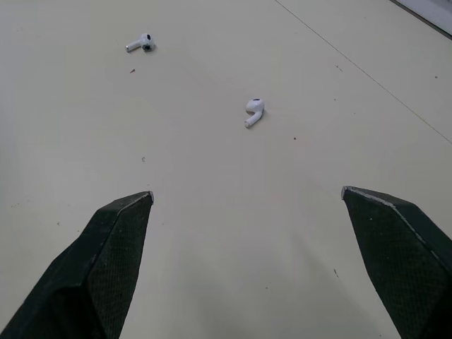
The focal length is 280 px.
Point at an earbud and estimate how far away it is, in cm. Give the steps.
Pixel: (255, 106)
Edge pixels: (253, 123), (255, 99)
Span in pixels = √((255 − 253)² + (123 − 99)²) = 24 px
True span ≈ 2.3 cm
Distance from the camera = focal length × true span / span in pixels = 280 × 2.3 / 24 = 26.8 cm
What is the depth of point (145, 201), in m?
0.098
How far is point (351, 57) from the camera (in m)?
0.319
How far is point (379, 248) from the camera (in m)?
0.079
